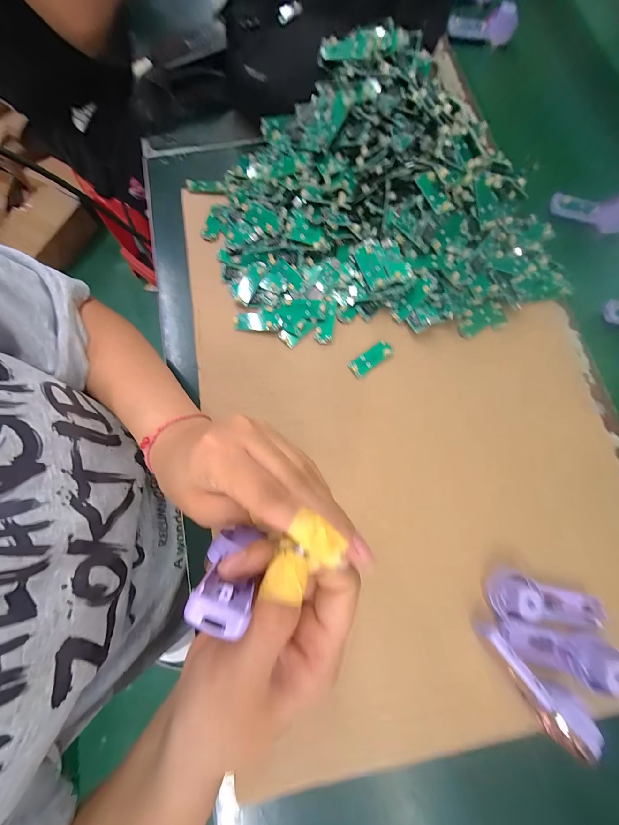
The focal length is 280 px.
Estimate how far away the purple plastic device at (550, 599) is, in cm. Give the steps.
Edge pixels: (484, 591), (602, 606)
True span ≈ 9.8 cm
Span in pixels = √((602 − 484)² + (606 − 591)²) = 119 px
Distance = focal length × true span ÷ span in pixels = 280 × 9.8 ÷ 119 = 23.1 cm
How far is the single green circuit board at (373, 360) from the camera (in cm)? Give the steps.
Edge pixels: (352, 373), (389, 344)
True span ≈ 4.9 cm
Span in pixels = √((389 − 352)² + (373 − 344)²) = 47 px
Distance = focal length × true span ÷ span in pixels = 280 × 4.9 ÷ 47 = 29.2 cm
